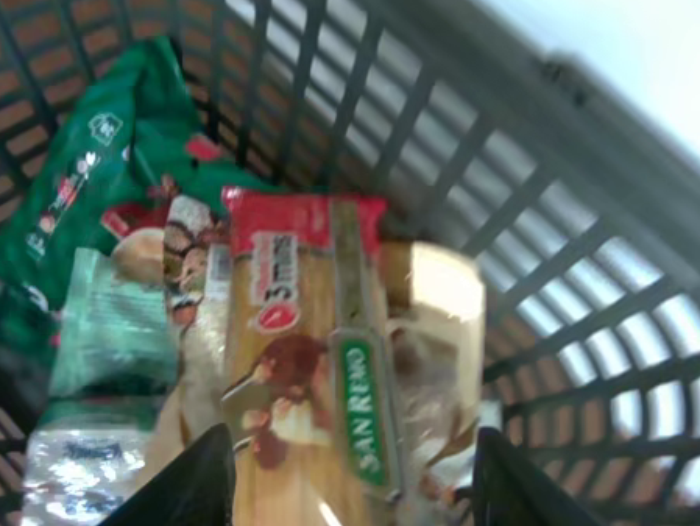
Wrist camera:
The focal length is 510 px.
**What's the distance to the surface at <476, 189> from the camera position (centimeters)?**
26.3cm

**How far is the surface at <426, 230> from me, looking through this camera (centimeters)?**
30.9cm

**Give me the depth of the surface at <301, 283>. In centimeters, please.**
24.9cm

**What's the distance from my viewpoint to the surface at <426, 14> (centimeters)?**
22.3cm

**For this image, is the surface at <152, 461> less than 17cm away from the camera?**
nope

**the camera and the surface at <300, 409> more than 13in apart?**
nope

